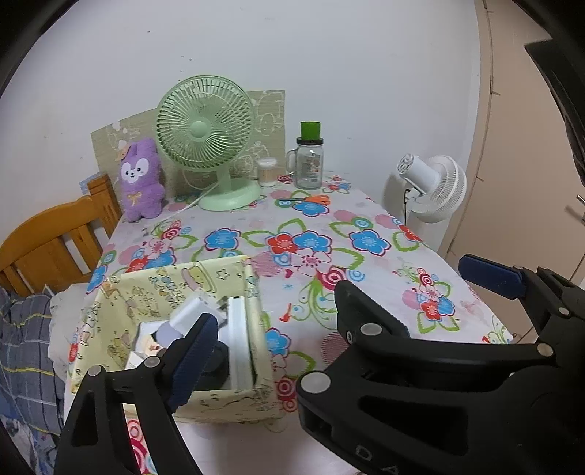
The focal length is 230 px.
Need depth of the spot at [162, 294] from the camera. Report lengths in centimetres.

about 24 centimetres

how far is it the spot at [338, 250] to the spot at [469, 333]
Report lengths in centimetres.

about 27 centimetres

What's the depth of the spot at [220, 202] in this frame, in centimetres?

about 52 centimetres

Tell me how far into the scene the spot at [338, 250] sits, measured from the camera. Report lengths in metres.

about 0.40 metres

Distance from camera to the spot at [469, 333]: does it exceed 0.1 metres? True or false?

true

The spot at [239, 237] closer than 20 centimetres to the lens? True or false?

false

